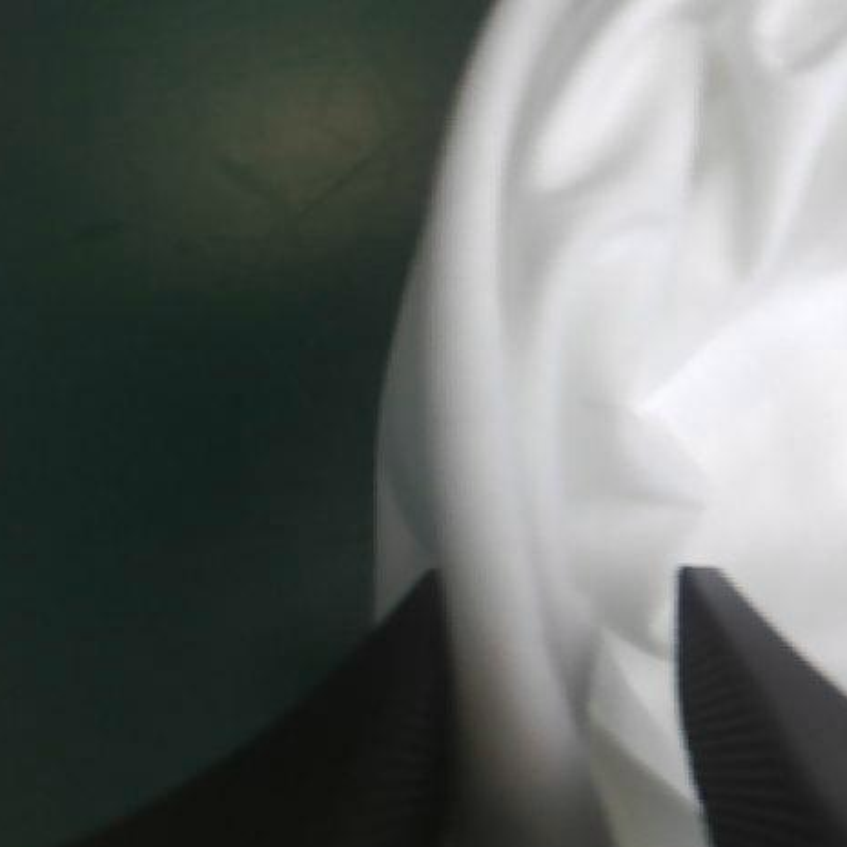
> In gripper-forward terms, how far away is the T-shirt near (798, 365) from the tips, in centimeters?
7
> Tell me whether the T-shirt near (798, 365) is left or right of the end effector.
right
